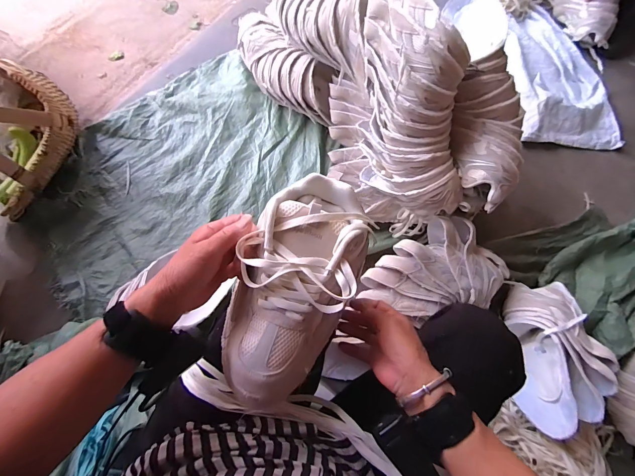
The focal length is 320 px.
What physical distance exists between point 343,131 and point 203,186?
41.6cm

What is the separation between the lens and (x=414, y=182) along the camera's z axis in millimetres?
675

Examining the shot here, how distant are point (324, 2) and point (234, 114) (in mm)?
397

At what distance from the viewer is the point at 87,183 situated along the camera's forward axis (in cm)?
83.7

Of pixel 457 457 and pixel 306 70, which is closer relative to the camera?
pixel 457 457

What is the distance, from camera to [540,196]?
107.9 cm

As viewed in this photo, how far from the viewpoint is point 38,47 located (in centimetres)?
104.9

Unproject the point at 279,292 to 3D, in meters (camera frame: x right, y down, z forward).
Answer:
(-0.039, 0.057, 0.331)

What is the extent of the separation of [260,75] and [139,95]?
0.40 metres

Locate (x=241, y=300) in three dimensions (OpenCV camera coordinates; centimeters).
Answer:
(-8.7, 7.1, 36.4)

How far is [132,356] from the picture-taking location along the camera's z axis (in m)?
0.30

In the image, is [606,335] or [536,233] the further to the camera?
[536,233]

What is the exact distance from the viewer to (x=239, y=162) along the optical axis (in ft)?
3.02

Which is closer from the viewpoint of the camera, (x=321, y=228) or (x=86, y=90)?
(x=321, y=228)

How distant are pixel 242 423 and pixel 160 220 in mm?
644

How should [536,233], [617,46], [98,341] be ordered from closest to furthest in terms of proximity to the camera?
[98,341] → [536,233] → [617,46]

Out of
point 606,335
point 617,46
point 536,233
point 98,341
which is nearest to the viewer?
point 98,341

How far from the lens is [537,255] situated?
35.31 inches

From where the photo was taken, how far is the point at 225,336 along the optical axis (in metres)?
0.37

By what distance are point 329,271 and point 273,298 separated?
67 mm

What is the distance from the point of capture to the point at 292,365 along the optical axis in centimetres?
33.5

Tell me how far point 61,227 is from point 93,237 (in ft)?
0.24

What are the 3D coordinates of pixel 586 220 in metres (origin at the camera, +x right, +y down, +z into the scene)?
(0.810, -0.054, 0.959)
